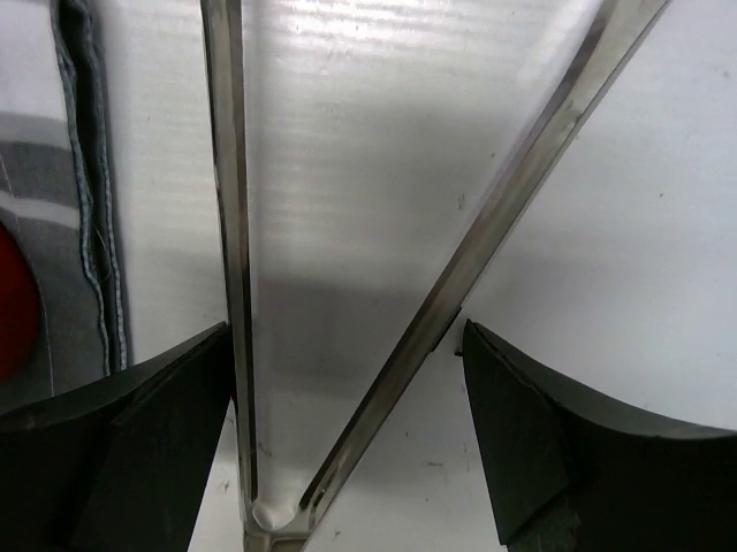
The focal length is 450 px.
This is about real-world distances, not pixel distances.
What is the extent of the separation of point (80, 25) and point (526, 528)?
15.2 cm

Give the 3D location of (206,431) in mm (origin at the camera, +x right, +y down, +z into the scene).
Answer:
(-44, 40, 121)

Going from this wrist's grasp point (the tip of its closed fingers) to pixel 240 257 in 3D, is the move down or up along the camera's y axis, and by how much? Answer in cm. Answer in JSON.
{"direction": "up", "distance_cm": 2.5}

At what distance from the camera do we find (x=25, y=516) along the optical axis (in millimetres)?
61

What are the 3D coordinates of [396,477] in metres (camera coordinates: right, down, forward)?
(0.011, 0.077, 0.178)

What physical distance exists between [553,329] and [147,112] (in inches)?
5.51

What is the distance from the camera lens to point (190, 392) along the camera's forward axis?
0.11 meters

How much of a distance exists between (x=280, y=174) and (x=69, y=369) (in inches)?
3.74

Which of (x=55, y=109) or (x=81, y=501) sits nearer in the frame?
(x=81, y=501)

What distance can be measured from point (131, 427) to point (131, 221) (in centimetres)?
7.5

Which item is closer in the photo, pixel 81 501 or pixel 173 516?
pixel 81 501

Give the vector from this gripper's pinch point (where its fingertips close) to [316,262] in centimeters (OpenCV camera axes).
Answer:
(-1.0, -2.3, -0.9)

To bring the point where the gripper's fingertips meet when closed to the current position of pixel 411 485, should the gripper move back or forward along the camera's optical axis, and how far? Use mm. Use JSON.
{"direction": "forward", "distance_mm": 30}

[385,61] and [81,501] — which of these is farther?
[385,61]

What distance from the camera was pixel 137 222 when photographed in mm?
135

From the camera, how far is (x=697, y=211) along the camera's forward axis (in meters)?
0.13

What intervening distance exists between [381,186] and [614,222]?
0.07m

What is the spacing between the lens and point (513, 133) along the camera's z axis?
0.12 m

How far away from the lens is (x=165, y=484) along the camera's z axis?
0.10m

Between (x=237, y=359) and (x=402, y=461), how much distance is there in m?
0.07

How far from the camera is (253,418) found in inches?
6.52

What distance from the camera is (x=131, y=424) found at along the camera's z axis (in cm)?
8.3

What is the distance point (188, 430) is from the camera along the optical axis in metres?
0.11

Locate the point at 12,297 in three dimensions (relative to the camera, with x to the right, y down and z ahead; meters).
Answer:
(-0.102, 0.004, 0.127)

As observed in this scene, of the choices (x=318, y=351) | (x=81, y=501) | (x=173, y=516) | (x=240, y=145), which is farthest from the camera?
(x=318, y=351)

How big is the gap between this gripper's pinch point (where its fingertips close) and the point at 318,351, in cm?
1.4

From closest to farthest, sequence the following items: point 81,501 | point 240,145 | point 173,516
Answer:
point 81,501
point 173,516
point 240,145
